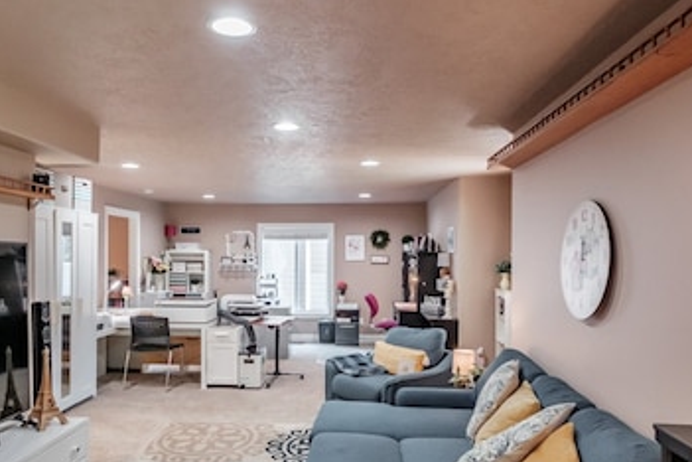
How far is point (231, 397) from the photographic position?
529 centimetres

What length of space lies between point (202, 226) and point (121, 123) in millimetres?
5695

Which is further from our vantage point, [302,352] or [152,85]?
[302,352]

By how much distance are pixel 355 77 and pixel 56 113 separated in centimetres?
186

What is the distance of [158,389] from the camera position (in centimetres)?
554

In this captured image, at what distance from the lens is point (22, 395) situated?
2859 millimetres

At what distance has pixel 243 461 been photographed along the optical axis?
11.9ft

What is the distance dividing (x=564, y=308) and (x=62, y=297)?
13.5 ft

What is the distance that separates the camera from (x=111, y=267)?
7724 mm

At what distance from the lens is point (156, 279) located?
7.74 metres

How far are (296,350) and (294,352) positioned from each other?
0.16m

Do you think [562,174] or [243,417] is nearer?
[562,174]

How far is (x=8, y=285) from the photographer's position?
274 cm

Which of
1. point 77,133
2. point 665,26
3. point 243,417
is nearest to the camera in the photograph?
point 665,26

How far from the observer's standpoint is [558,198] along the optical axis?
10.0ft

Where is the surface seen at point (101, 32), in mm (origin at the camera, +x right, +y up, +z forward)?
(-964, 771, 2048)

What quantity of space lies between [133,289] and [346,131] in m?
5.41

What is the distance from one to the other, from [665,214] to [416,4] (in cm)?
119

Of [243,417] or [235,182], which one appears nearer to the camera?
[243,417]

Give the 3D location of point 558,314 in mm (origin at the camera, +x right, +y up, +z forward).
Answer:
(1233, -497, 3045)

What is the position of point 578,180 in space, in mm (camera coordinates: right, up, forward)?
(1207, 252, 2774)

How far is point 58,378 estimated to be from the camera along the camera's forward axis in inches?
174

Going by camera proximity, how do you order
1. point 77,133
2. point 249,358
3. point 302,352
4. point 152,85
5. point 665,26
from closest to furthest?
1. point 665,26
2. point 152,85
3. point 77,133
4. point 249,358
5. point 302,352
